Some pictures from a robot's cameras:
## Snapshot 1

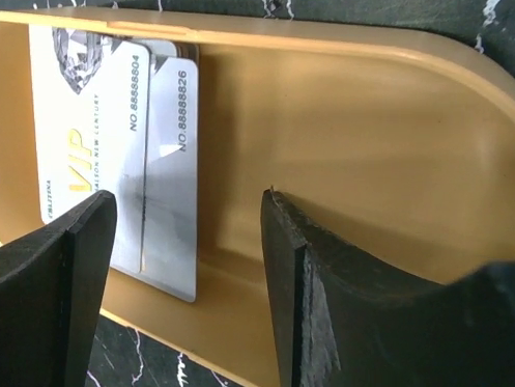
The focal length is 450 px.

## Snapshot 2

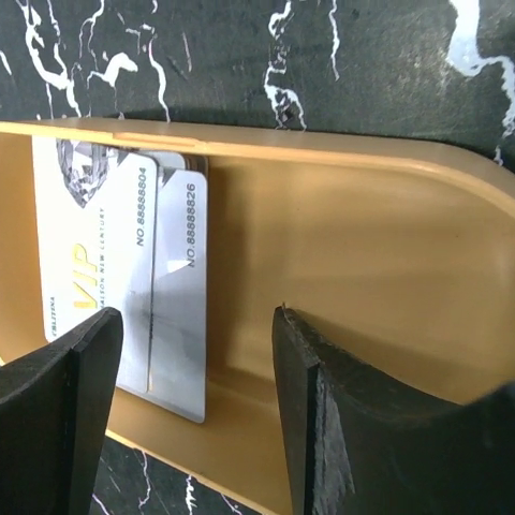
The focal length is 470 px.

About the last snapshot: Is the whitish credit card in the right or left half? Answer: Left.
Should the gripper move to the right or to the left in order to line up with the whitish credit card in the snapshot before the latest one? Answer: Left.
